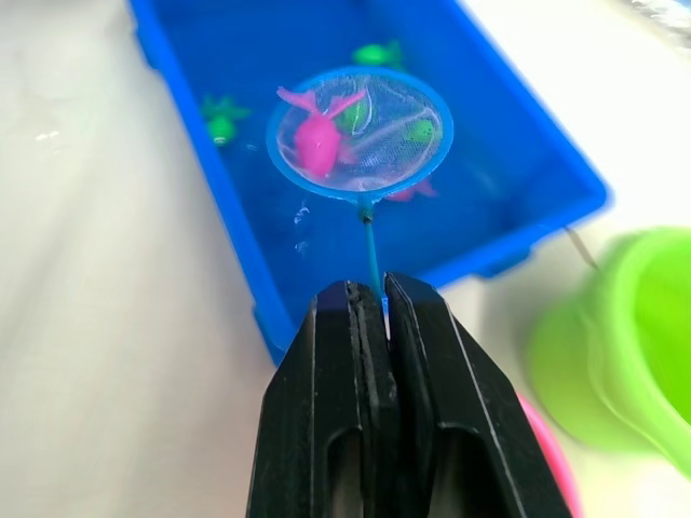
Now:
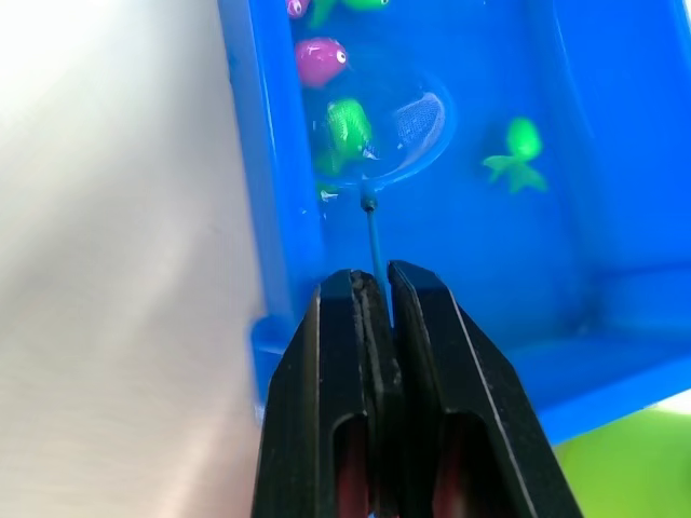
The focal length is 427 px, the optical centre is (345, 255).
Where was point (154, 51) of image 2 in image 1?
[192, 176]
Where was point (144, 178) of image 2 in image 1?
[206, 250]
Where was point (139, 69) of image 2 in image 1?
[186, 189]
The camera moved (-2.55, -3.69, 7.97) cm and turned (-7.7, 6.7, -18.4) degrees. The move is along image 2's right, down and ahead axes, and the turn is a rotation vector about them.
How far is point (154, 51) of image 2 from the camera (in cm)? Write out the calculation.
Same point in image 1: (192, 176)
Lens distortion: small
Without the rotation = (192, 176) rotated by (7.7, -6.7, 18.4) degrees = (172, 53)
Shift in x = 172 - 154 = 18 px
Pixels from centre = 172 - 345 = -173 px
Depth = (focal length · move right - pixels from centre · move ahead) / shift = (427 · (-2.55) - (-173) · 7.97) / 18 = (-1088.85 - (-1378.81)) / 18 = 289.96 / 18 = 16.1 cm
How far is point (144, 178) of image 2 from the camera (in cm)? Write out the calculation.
Same point in image 1: (206, 250)
Lens distortion: small
Without the rotation = (206, 250) rotated by (7.7, -6.7, 18.4) degrees = (165, 136)
Shift in y = 136 - 178 = -42 px
Pixels from centre = 136 - 255 = -119 px
Depth = (focal length · move down - pixels from centre · move ahead) / shift = (427 · (-3.69) - (-119) · 7.97) / (-42) = (-1575.63 - (-948.43)) / (-42) = -627.2 / (-42) = 14.9 cm
